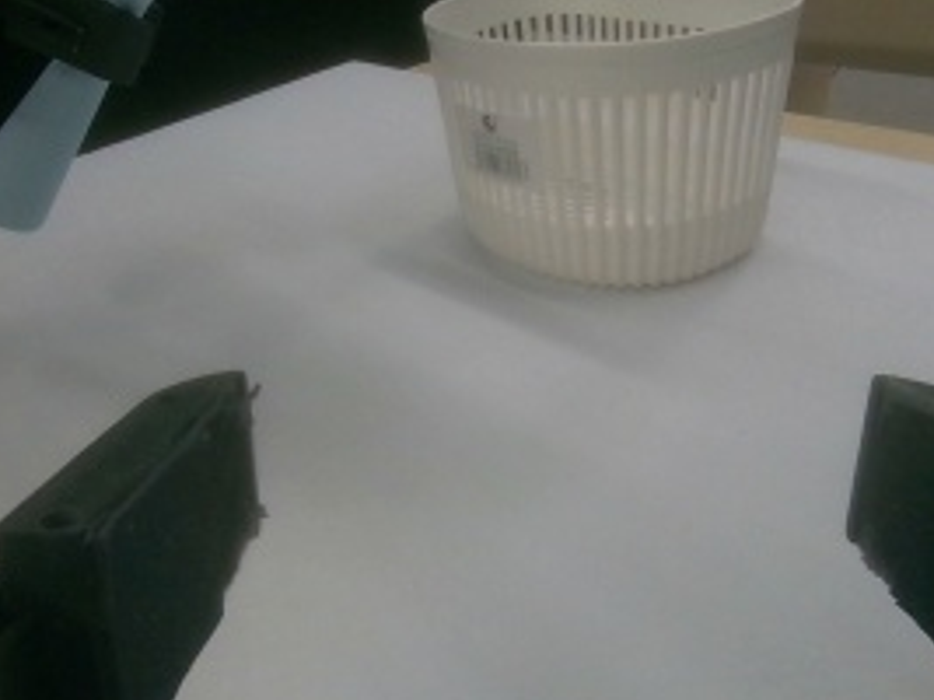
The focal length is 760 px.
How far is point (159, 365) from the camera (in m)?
0.31
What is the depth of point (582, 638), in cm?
19.2
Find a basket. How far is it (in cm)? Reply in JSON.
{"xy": [617, 113], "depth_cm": 27.7}
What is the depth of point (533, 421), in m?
0.26
